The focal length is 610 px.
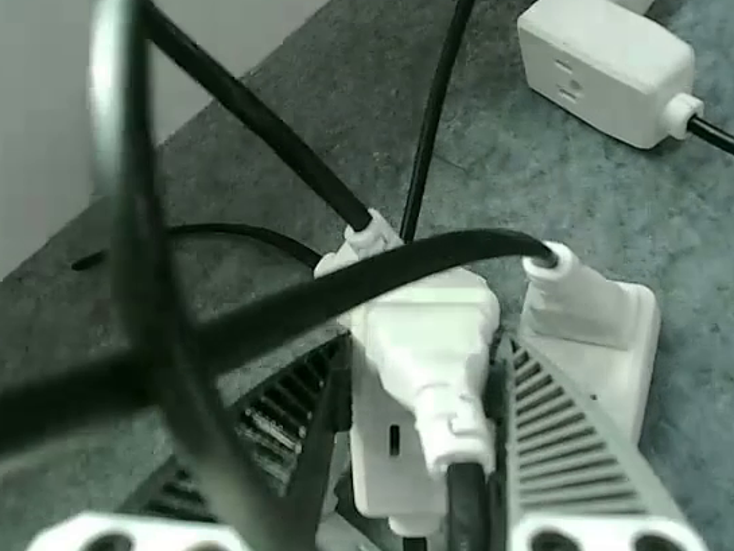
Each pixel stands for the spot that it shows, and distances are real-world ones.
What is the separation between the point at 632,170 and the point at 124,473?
0.605ft

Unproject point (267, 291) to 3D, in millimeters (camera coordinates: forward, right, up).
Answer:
(210, -34, -6)

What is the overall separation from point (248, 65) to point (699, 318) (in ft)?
0.66

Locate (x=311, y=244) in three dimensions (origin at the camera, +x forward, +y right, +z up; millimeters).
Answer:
(209, -19, 11)

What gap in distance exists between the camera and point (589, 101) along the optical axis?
0.573ft

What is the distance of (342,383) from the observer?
115mm

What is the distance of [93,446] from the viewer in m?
0.21

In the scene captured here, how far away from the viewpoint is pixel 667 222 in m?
0.16

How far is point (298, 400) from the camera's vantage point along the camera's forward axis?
0.351ft

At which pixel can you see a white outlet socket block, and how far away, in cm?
(606, 46), 15.9 cm

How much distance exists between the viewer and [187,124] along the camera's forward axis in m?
0.26

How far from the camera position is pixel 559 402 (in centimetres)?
9.8

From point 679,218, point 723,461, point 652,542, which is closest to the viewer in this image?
point 652,542

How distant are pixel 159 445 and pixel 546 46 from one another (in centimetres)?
17.3

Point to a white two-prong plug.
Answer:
(418,328)

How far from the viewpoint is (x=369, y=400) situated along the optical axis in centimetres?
11.8

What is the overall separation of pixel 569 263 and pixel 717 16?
0.12 metres

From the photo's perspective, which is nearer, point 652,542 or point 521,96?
point 652,542

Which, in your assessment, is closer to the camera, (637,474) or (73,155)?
(637,474)
